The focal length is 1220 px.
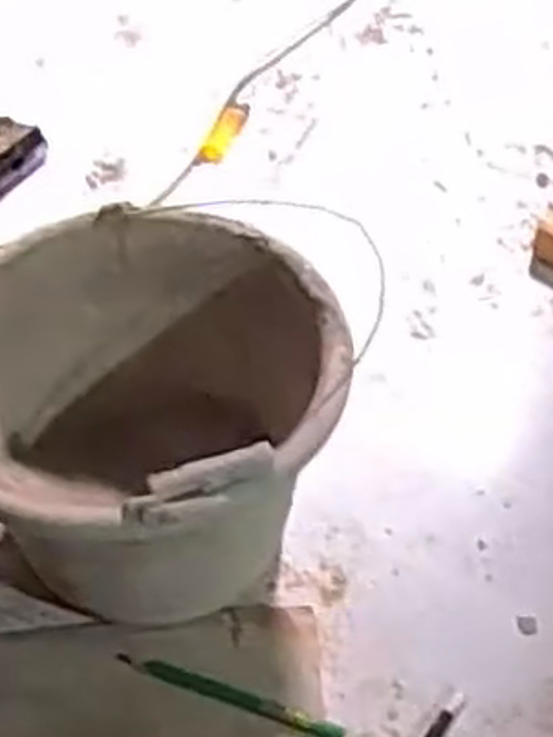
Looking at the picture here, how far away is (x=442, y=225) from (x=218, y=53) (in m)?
0.357

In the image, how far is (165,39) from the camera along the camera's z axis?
135.7 centimetres

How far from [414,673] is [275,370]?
0.237 meters

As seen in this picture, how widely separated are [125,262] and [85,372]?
0.094 m

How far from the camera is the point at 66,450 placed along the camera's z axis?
915 mm

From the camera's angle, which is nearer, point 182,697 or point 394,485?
point 182,697

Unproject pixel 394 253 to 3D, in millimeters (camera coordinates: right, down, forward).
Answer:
(107, -104, 1113)

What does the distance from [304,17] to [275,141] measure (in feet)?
0.690

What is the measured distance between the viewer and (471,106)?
4.152 feet

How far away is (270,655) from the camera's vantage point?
33.63 inches

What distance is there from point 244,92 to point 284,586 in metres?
0.601

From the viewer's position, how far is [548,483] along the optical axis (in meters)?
0.952

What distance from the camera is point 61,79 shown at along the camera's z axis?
1.310m

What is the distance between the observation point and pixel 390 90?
128.7cm

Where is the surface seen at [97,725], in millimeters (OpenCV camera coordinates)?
(-115, 229, 772)

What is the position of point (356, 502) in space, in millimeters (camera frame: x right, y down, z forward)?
(62, 105, 953)

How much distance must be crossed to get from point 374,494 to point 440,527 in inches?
2.32

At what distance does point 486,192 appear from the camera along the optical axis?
1.173 metres

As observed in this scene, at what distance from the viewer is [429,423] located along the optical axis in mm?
1003
